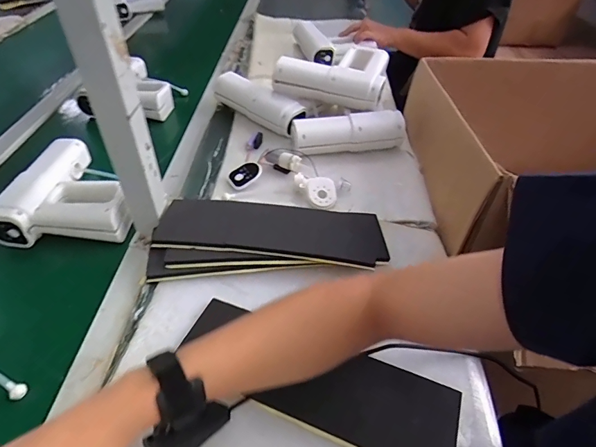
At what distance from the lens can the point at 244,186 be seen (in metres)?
0.654

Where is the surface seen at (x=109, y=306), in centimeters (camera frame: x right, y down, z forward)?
(-23.4, 10.3, 48.6)

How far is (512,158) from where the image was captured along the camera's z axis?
46.54 inches

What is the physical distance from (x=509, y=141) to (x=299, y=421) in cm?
103.5

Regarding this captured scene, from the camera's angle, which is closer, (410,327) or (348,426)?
(410,327)

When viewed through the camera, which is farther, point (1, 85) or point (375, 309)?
point (1, 85)

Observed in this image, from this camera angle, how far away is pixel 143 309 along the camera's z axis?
48.0 cm

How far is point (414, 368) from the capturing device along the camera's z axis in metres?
0.426

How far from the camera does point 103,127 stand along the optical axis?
0.457m

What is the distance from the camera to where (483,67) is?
0.830m

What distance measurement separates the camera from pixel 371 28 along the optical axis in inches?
44.49

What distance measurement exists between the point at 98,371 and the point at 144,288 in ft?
0.381

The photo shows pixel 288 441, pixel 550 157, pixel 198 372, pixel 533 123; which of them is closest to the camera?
pixel 198 372

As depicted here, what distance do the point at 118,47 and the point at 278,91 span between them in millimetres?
416

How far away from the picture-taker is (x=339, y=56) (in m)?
1.085

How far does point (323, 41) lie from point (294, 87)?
408mm

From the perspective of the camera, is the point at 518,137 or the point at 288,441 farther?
the point at 518,137

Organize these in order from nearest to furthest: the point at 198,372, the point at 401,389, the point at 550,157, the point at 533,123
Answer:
the point at 198,372 → the point at 401,389 → the point at 533,123 → the point at 550,157

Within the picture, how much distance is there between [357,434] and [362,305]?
0.144m

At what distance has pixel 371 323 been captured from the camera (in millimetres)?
338

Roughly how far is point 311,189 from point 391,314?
0.339 meters

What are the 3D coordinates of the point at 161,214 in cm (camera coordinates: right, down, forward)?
(-19.8, -1.4, 56.5)

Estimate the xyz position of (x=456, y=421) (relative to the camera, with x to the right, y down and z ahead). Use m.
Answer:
(0.158, 0.198, 0.391)
